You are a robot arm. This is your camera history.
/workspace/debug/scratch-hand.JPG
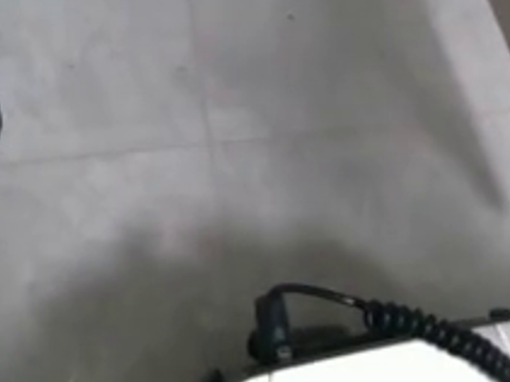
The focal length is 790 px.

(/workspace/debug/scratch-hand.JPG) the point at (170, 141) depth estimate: 792 mm
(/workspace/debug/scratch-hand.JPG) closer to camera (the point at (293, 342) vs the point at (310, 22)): the point at (293, 342)
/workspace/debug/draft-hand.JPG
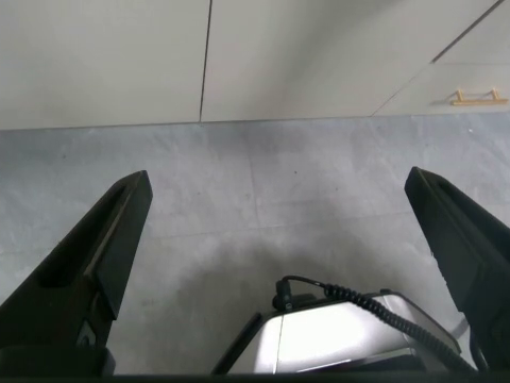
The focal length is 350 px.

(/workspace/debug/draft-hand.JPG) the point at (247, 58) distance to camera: 538 mm
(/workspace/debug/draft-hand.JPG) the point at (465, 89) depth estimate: 774 mm
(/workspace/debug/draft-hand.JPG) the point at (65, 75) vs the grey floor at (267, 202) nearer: the point at (65, 75)
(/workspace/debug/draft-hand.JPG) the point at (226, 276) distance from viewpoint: 755 mm
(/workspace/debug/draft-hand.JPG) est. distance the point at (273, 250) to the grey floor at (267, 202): 112 mm
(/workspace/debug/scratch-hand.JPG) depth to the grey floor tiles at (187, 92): 803 mm
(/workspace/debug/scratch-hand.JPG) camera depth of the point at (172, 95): 799 mm
